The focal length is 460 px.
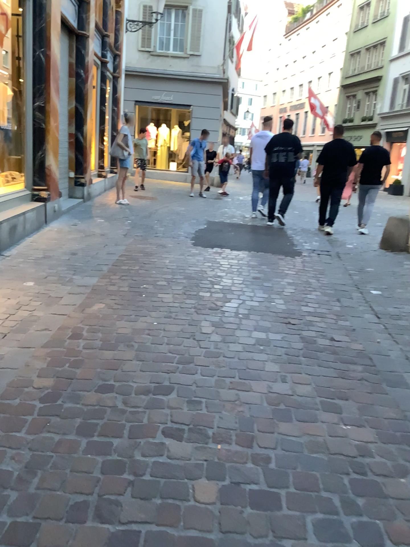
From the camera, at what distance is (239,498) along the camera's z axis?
162 centimetres

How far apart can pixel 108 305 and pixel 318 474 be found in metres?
2.09

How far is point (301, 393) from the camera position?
236 cm

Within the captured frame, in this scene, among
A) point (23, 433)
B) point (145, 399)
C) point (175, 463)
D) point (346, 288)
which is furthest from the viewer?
point (346, 288)

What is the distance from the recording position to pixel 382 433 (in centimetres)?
208

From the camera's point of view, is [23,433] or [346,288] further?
[346,288]

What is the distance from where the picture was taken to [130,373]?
96.0 inches

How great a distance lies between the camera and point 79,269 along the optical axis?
170 inches

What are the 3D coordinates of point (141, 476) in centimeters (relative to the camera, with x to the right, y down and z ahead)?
(-23, 77, 169)

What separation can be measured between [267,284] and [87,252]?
2.02 metres

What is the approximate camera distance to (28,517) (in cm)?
148

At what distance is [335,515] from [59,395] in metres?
1.33

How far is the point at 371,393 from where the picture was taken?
244 centimetres

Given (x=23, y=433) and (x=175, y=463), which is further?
(x=23, y=433)

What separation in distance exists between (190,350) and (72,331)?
0.79 m

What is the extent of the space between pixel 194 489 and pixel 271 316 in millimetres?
1905

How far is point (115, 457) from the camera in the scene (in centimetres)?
179

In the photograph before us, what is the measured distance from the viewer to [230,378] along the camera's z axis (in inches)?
96.8

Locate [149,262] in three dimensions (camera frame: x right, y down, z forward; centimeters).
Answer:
(-56, -5, 466)

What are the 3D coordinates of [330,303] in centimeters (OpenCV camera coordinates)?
(107, 30, 386)

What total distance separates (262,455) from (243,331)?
4.24 feet

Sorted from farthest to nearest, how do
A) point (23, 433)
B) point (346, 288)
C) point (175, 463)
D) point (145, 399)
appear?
point (346, 288) > point (145, 399) > point (23, 433) > point (175, 463)
